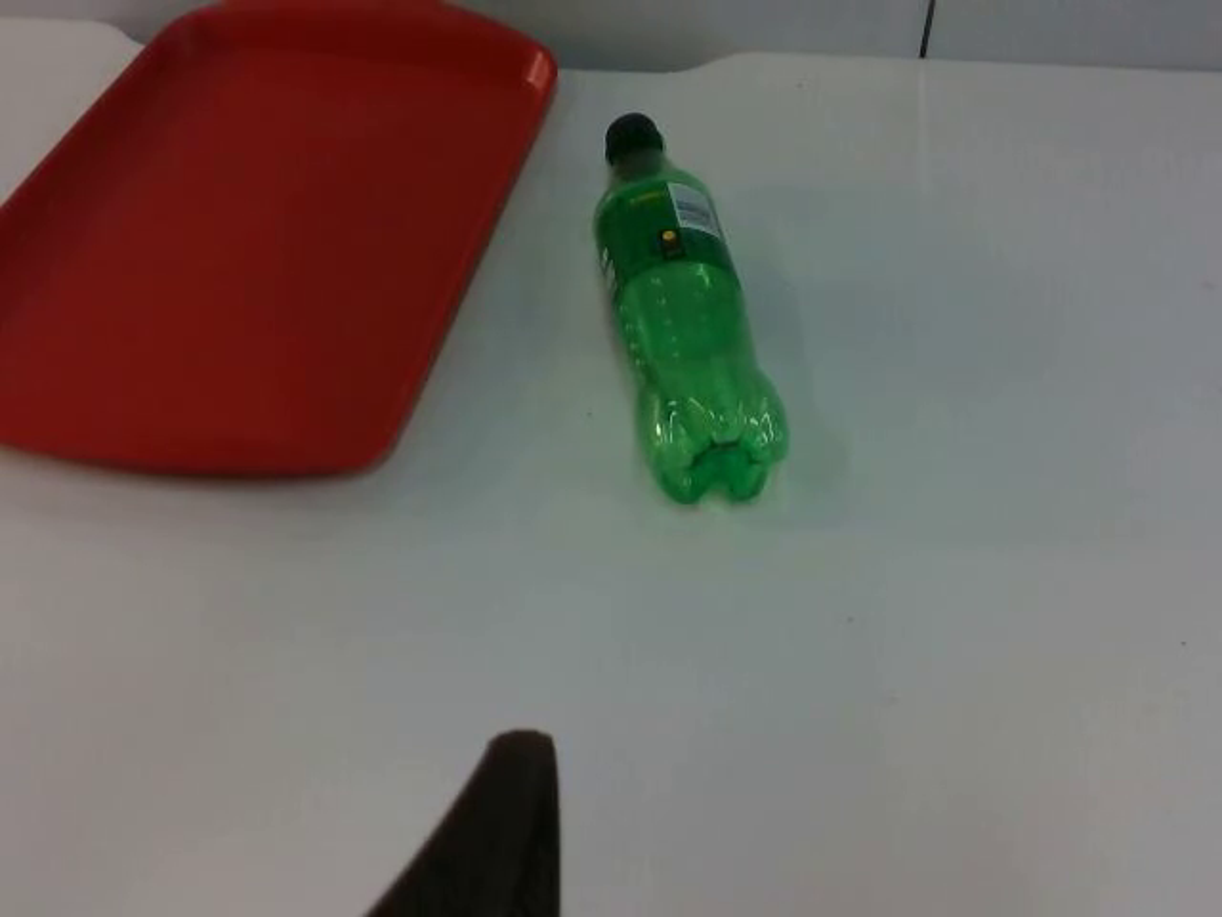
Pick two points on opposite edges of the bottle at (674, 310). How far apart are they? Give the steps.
Physical span ≈ 5.6 cm
Edge pixels: (619, 330), (740, 288)
Span in the image = √((740 - 619)² + (330 - 288)²) = 128 px
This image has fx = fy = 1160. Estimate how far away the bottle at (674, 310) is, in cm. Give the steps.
Depth = focal length × physical span / span in the image = 1160 × 5.6 / 128 = 50.8 cm
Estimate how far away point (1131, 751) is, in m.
0.417
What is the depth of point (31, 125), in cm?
68.6
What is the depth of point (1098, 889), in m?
0.386
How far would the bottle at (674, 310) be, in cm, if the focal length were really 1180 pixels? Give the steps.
Depth = focal length × physical span / span in the image = 1180 × 5.6 / 128 = 51.6 cm
